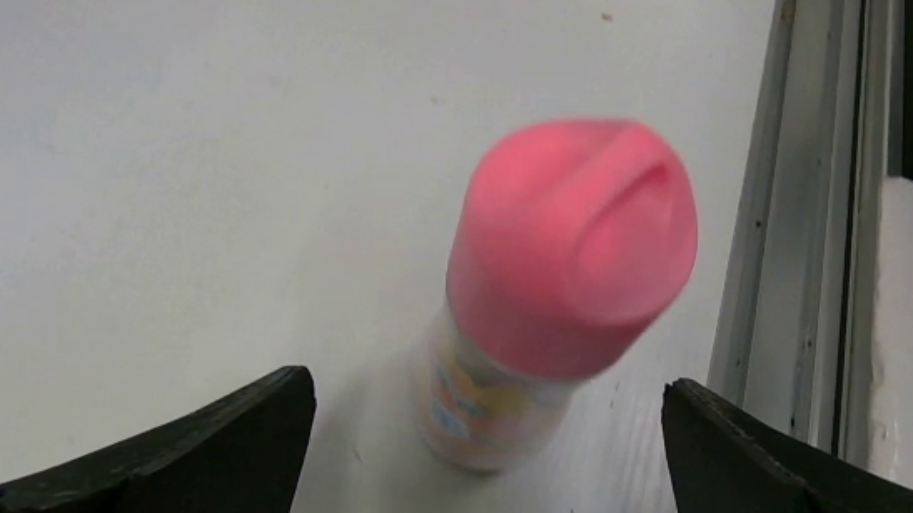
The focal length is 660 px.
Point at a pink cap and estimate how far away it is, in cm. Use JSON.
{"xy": [575, 238], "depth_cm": 10.4}
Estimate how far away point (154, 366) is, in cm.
20.3
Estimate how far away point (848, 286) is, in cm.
28.4
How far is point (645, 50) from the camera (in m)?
0.309
